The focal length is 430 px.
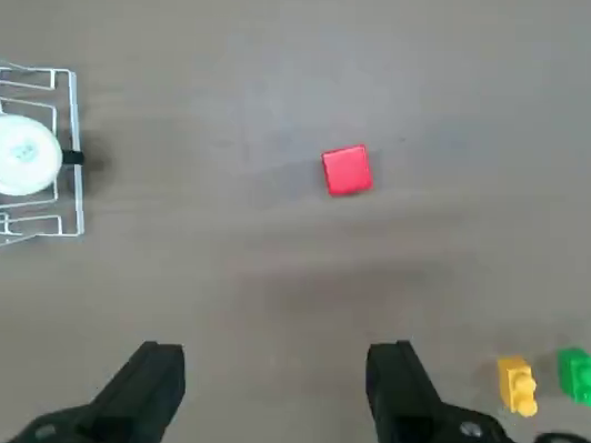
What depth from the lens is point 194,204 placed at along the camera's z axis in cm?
60.3

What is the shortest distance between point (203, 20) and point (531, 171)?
488 mm

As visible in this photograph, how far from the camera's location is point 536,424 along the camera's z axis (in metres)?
0.623

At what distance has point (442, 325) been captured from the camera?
0.610 meters

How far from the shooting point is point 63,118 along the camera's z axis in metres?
0.596

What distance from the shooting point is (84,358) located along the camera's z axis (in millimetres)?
642

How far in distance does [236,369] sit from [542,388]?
1.469ft

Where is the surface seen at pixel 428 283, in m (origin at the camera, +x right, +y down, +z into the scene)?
(0.187, 0.088, 0.602)

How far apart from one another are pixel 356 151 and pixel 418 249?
0.194 meters

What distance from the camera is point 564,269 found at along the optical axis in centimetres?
59.1

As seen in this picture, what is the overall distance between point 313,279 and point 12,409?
0.499 meters

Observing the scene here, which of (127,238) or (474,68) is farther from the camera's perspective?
(127,238)

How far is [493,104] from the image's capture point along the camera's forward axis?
0.565 metres

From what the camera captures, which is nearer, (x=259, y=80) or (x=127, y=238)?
(x=259, y=80)

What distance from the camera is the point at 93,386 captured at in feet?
2.128

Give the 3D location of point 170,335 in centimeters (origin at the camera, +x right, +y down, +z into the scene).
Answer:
(-18.1, 16.6, 63.0)

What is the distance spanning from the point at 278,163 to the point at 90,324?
36.3 cm

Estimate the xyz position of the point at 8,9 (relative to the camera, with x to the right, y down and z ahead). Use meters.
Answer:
(-0.388, -0.287, 0.581)

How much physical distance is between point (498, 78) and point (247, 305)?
0.465m

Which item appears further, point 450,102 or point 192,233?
point 192,233

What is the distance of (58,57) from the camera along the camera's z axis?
0.586 metres
